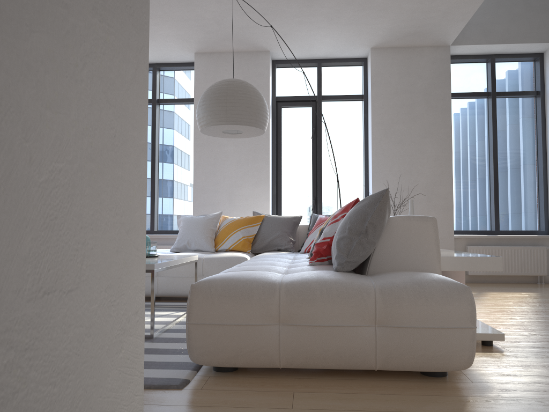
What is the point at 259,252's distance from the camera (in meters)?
4.89

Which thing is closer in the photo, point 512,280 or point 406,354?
point 406,354

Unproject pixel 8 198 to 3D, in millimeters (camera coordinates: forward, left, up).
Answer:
(197, 110, 3)

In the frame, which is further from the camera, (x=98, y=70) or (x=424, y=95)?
(x=424, y=95)

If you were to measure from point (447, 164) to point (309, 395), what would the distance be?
4.75 metres

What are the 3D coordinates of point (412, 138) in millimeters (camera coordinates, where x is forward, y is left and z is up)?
(6009, -1745, 857)

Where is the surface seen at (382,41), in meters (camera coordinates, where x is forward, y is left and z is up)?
(5.91, -1.34, 2.04)

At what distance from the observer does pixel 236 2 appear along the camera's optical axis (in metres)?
4.90

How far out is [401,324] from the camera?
201cm

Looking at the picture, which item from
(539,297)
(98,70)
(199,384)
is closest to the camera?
(98,70)

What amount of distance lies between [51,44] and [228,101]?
138 inches

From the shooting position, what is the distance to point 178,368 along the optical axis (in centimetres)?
216

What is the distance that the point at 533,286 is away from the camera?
5615 millimetres

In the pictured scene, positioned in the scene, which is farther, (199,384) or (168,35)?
(168,35)

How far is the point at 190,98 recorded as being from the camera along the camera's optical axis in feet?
21.9

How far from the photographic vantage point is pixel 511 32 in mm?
5989

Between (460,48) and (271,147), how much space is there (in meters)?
2.76

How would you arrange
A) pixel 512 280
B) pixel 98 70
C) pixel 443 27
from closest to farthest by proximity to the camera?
1. pixel 98 70
2. pixel 443 27
3. pixel 512 280

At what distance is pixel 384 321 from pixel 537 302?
3.02 metres

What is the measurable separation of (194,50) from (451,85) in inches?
137

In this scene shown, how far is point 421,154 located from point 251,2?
276cm

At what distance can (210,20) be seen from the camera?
17.4 feet

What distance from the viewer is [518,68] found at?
21.0ft
